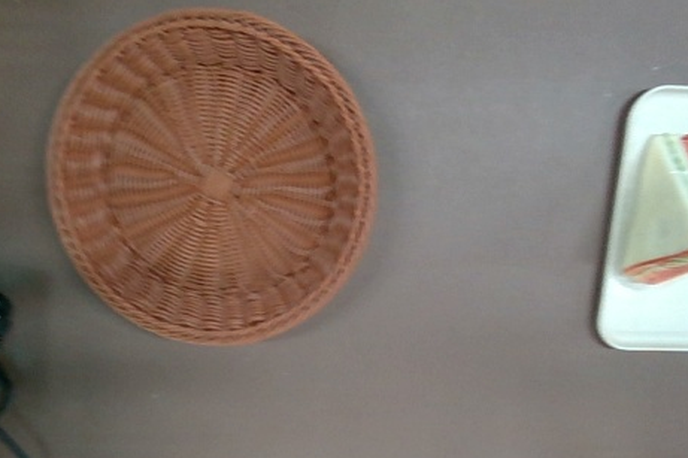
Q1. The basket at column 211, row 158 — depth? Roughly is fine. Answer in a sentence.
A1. The basket at column 211, row 158 is at a depth of 55 cm.

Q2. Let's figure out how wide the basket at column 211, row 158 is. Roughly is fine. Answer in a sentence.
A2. Edge to edge, the basket at column 211, row 158 spans 29 cm.

